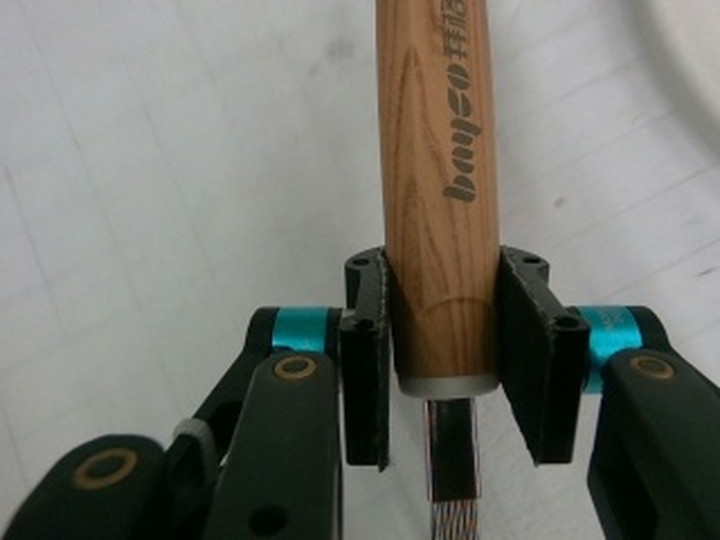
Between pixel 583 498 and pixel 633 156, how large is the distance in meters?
0.097

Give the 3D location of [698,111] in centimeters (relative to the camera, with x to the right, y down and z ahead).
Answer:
(9.7, -4.5, 13.3)

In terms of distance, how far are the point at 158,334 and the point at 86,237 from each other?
0.128ft

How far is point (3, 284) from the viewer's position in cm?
15.6

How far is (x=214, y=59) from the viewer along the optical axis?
0.161 metres

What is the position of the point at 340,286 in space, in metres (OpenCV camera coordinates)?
(-0.005, 0.005, 0.143)

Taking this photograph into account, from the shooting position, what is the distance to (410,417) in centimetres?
13.4

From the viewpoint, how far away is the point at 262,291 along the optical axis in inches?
5.73

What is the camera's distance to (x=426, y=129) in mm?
82

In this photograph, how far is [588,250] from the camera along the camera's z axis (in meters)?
0.136

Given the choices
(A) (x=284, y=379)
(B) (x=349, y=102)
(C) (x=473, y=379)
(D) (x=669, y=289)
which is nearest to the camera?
(A) (x=284, y=379)

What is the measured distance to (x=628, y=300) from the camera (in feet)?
0.433

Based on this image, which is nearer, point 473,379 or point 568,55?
point 473,379

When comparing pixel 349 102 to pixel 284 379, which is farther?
pixel 349 102

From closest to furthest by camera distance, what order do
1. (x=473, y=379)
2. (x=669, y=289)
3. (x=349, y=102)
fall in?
(x=473, y=379) → (x=669, y=289) → (x=349, y=102)

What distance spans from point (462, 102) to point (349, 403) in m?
0.053

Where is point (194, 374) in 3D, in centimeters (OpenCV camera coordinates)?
(-4.7, 3.0, 14.4)

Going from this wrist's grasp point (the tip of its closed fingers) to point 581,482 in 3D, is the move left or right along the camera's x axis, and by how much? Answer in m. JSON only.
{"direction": "right", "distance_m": 0.043}

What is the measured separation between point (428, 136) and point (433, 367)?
3.9 cm

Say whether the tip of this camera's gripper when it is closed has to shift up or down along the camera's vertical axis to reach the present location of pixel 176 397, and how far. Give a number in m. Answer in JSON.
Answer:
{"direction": "down", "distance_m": 0.030}

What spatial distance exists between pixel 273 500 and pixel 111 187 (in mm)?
142

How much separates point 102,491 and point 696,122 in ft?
0.536

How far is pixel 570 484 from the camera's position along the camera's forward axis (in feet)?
0.414

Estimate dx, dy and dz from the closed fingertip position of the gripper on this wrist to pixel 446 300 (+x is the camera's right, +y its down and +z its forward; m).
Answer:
(-0.002, -0.001, -0.032)

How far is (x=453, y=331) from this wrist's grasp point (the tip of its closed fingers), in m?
0.033

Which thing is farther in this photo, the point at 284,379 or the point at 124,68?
the point at 124,68

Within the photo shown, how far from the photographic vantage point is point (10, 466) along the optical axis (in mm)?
146
